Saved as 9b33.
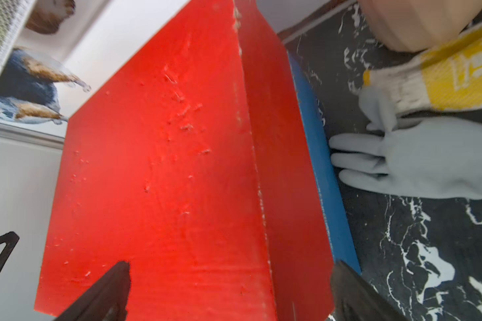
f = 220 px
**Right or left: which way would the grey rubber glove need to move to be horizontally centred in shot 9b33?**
left

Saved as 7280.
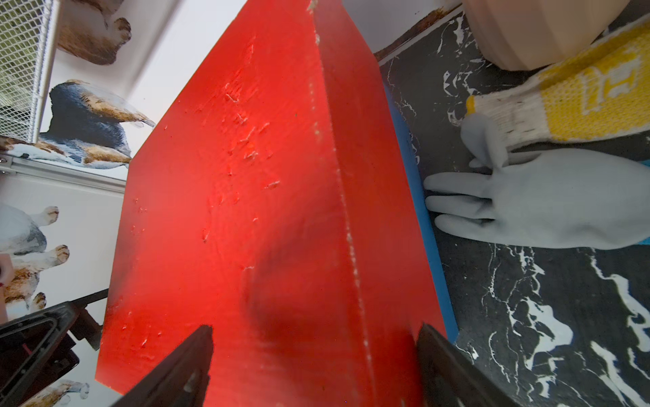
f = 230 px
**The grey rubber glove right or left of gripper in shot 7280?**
right

